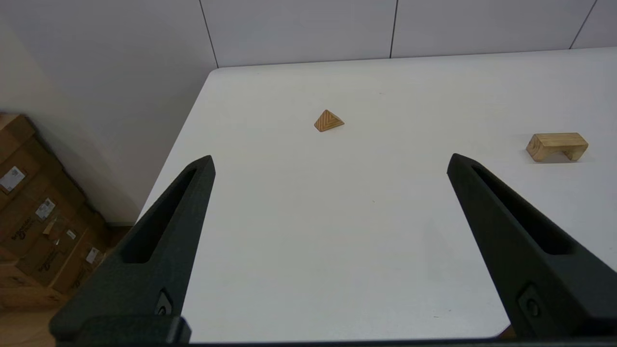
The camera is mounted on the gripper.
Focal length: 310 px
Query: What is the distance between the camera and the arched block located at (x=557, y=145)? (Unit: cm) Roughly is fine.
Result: Its depth is about 43cm.
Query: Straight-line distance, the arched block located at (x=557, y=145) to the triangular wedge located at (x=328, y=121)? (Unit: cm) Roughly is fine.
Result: 33cm
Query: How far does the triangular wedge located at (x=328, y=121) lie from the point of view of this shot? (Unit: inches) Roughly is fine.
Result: Depth: 21in.
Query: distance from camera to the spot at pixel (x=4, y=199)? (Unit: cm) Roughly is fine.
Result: It's about 83cm away.
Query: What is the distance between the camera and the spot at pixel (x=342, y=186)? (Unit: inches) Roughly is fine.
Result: 17in.
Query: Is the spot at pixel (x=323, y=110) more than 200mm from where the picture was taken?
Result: Yep.
